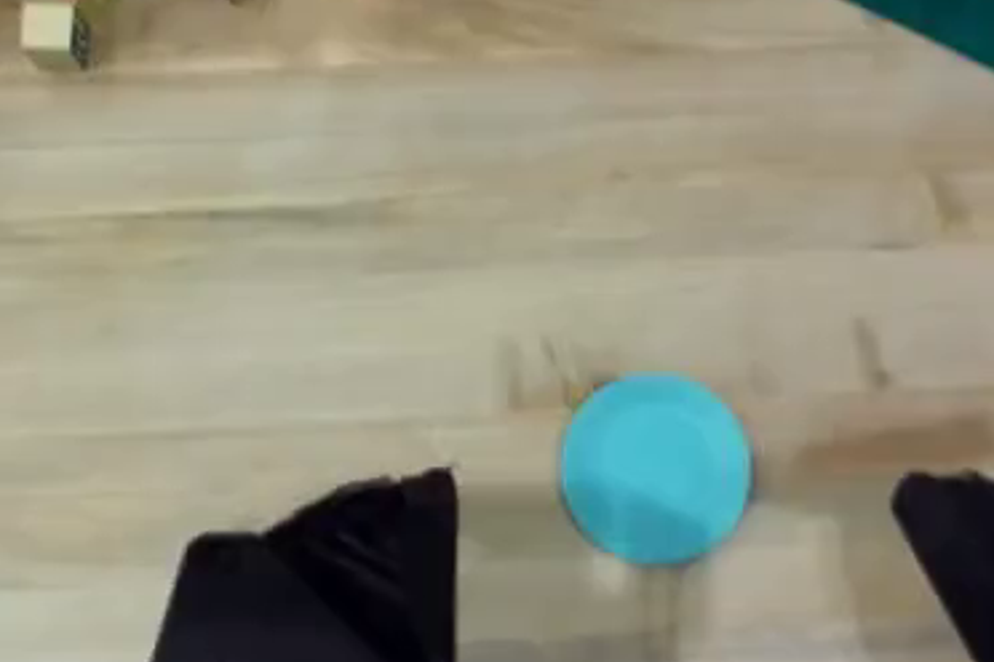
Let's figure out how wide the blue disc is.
11.5cm
